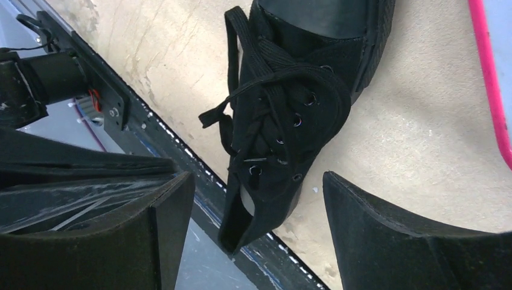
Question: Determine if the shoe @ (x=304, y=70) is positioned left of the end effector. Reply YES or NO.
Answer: NO

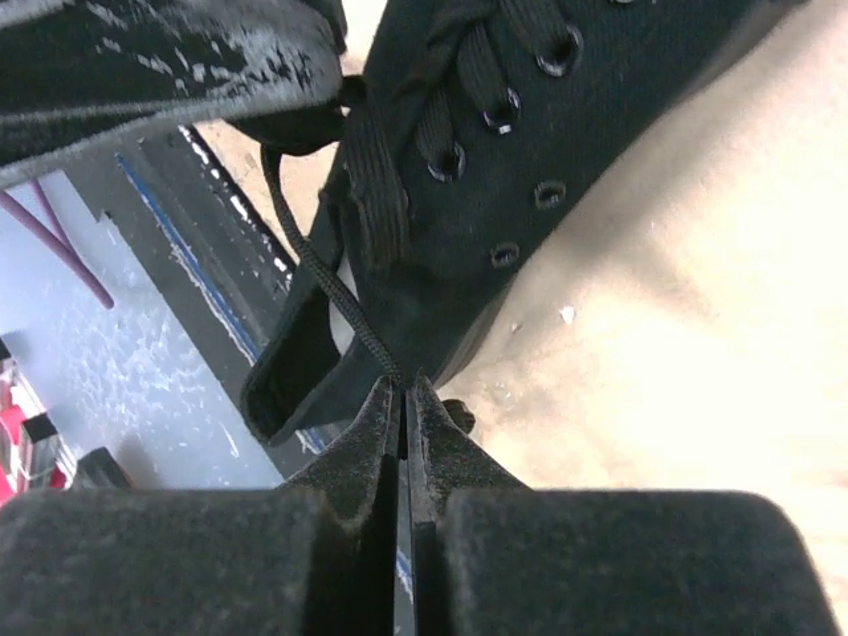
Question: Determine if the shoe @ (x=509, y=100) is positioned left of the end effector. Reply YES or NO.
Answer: NO

